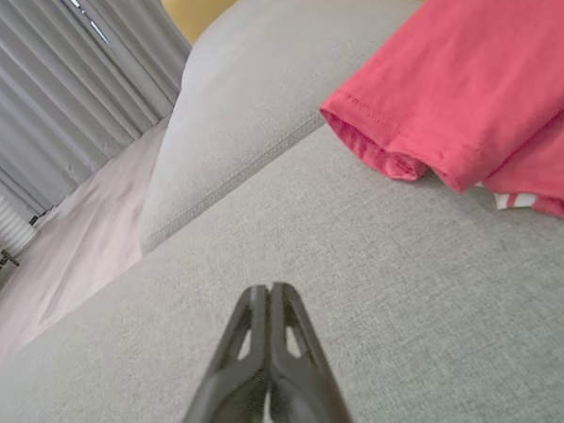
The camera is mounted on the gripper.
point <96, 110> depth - 368.2 centimeters
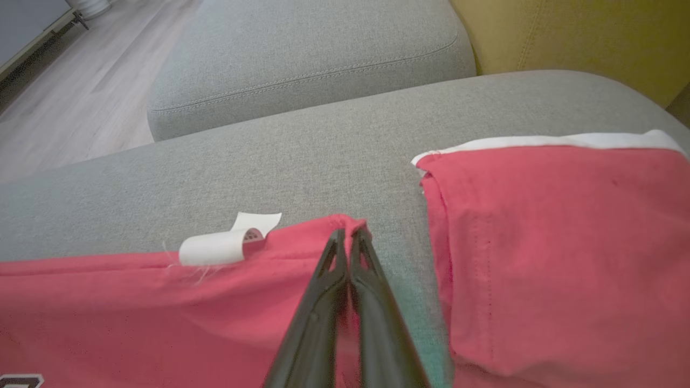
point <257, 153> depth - 24.3 centimeters
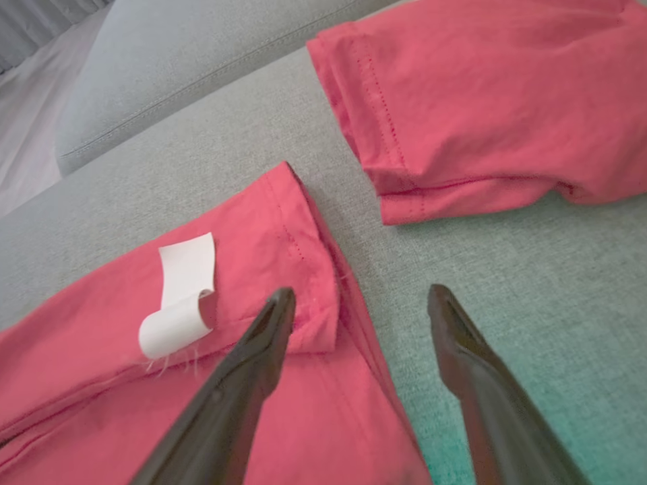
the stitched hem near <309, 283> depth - 13.0 centimeters
